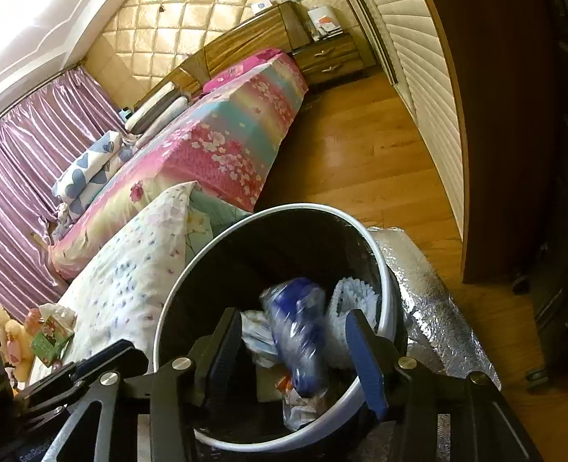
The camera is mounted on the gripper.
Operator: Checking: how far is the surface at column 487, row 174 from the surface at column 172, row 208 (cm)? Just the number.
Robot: 46.7
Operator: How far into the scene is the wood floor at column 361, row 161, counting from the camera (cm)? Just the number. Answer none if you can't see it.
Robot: 98.9
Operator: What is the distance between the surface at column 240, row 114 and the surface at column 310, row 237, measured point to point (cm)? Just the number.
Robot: 91.1
